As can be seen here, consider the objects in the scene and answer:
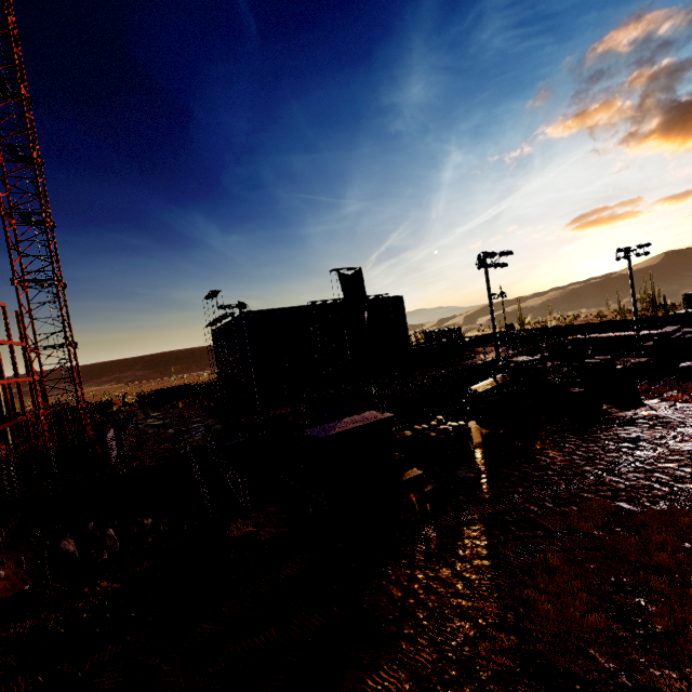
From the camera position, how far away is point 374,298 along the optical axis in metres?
50.3

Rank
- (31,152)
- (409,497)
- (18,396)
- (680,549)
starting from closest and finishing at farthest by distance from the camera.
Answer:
(680,549) → (409,497) → (31,152) → (18,396)

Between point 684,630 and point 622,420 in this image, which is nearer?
point 684,630

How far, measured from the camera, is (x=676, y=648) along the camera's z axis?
696 centimetres

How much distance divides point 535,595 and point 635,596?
2.29 m

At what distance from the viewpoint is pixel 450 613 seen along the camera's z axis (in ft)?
28.3

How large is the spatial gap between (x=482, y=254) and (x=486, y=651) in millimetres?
20543

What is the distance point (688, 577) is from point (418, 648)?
697cm

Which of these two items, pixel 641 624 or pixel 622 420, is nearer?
pixel 641 624

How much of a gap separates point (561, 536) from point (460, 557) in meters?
3.29

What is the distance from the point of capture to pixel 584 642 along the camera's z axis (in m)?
7.33

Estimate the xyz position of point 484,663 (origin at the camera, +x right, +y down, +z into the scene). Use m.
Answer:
(2.91, 6.65, 7.25)

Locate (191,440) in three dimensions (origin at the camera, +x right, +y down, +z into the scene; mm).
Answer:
(-13728, 8430, 30828)

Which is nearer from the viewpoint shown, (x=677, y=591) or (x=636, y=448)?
(x=677, y=591)

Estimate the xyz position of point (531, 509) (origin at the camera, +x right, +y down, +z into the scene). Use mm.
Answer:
(6682, 5903, 12469)

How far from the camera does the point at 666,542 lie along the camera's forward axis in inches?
378

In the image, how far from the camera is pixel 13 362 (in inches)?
1432

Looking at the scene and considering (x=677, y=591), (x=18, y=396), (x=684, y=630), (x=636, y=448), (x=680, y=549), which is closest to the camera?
(x=684, y=630)

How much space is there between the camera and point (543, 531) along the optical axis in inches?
441

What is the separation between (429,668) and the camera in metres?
7.36

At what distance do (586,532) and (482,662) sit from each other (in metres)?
5.86

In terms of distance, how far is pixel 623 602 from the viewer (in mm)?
8188

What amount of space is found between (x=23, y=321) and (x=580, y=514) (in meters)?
35.2
